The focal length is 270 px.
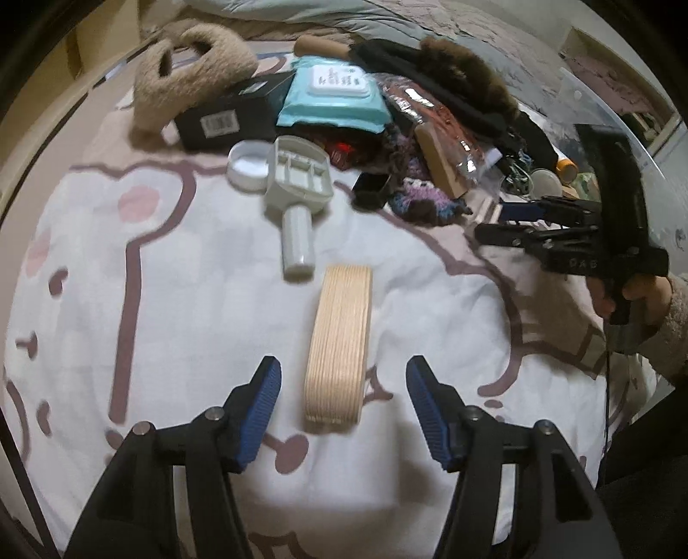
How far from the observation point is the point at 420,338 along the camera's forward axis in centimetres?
15.9

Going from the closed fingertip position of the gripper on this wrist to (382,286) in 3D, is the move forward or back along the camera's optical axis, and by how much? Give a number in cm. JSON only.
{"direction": "forward", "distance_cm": 3.9}

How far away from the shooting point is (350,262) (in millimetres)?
172

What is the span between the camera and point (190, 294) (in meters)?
0.138

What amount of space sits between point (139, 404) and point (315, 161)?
20.7 centimetres

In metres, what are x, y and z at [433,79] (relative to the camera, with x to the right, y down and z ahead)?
(0.103, -0.245, 0.211)

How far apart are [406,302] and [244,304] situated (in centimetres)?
10.0

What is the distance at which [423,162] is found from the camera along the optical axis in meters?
0.206

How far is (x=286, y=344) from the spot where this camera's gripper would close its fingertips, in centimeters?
3.2

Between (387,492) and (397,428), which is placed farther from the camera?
(397,428)

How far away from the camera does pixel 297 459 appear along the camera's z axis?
0.371 ft

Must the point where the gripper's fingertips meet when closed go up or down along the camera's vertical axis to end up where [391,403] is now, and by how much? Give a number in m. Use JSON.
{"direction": "down", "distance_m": 0.026}

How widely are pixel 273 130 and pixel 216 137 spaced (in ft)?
0.179

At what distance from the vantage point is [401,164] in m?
0.196

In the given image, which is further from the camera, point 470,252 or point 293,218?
point 470,252

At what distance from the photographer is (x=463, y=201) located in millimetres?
213

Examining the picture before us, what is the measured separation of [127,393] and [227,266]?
9.9 centimetres

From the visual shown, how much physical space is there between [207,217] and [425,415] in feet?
0.582

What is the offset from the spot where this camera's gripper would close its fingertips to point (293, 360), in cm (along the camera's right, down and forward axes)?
(-2.6, 0.0, 0.7)

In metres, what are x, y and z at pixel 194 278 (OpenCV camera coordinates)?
(-0.090, -0.011, 0.144)

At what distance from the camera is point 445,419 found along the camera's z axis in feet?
0.243

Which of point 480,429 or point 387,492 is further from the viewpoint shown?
point 387,492

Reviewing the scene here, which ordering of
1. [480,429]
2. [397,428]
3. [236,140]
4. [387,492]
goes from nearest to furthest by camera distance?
[480,429] < [387,492] < [397,428] < [236,140]

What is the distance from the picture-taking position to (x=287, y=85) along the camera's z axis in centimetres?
18.3

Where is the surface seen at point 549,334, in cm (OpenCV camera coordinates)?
(18.3, 3.4, 17.9)

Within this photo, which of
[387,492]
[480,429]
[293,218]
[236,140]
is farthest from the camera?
[236,140]

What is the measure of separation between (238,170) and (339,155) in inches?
3.55
